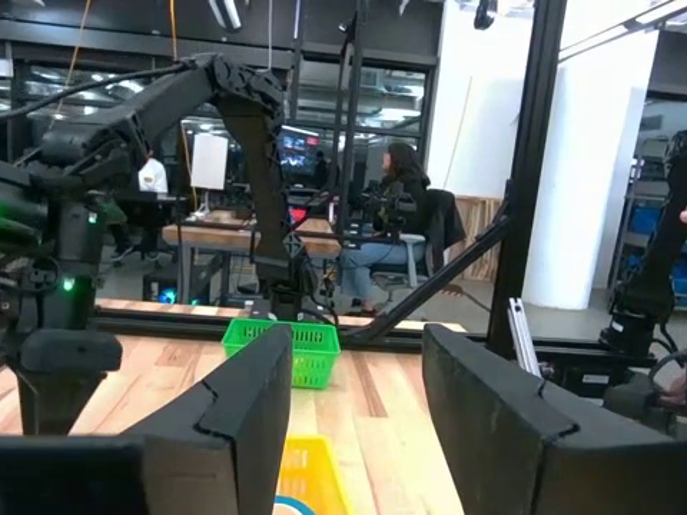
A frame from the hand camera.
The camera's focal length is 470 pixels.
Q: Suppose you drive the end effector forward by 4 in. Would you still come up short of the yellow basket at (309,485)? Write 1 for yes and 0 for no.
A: 1
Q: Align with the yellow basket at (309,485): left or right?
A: left
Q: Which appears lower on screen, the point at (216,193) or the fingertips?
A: the fingertips
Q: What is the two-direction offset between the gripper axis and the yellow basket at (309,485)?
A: 0.7 in to the left, 9.9 in down
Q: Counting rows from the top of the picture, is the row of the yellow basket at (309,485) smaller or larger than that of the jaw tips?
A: larger
